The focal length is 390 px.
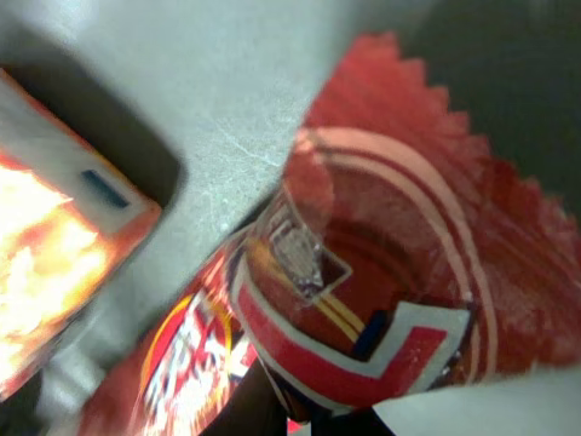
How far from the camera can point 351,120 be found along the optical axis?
0.257 feet

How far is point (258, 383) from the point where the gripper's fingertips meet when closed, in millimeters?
27

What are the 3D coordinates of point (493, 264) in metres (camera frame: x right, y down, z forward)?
(0.042, 0.010, 0.080)

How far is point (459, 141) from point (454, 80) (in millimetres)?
12

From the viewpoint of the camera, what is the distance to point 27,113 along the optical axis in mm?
87

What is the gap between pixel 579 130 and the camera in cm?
7.5

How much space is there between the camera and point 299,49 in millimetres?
79

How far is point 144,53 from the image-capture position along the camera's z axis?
3.38 inches

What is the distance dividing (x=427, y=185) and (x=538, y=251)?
30 millimetres

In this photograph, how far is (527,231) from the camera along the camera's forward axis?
0.081m

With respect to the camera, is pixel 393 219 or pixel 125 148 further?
pixel 125 148

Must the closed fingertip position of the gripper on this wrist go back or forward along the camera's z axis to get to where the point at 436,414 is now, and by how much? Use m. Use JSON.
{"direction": "forward", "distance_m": 0.019}

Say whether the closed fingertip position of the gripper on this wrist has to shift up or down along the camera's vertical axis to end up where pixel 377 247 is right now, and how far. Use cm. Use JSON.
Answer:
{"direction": "up", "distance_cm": 2.8}

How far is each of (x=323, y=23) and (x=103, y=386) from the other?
0.133m

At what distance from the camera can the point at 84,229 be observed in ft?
0.263

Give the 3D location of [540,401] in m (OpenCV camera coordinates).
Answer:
(0.069, 0.051, 0.107)

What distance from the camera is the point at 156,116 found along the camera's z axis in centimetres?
9.1

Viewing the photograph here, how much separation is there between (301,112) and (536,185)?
0.167 feet

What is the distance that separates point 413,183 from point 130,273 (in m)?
0.082

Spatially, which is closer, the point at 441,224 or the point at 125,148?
the point at 441,224

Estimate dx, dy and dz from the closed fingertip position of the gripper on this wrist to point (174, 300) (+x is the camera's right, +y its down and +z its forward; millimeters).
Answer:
(-34, -10, 19)

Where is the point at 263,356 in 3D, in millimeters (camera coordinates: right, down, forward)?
(-5, 26, 74)

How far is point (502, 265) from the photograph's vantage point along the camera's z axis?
8.1cm

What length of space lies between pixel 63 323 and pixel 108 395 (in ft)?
0.160

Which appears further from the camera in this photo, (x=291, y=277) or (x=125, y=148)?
(x=125, y=148)
